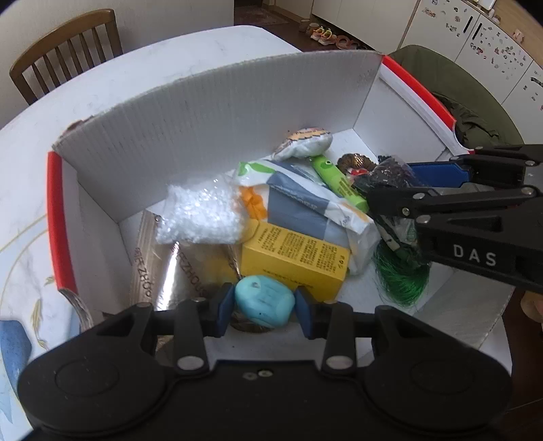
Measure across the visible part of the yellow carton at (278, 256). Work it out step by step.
Physical size: about 6.8 cm
Edges: (242, 244), (344, 278)
Size in the image = sqrt((344 - 242)^2 + (278 - 244)^2) = 108 px
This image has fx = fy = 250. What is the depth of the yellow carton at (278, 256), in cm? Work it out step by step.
Depth = focal length * physical size / size in the image = 250 * 6.8 / 108 = 15.7 cm
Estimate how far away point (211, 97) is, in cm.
15.2
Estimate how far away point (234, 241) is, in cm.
14.9
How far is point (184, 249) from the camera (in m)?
0.148
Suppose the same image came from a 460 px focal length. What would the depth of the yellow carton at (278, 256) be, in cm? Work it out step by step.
Depth = focal length * physical size / size in the image = 460 * 6.8 / 108 = 29.0 cm
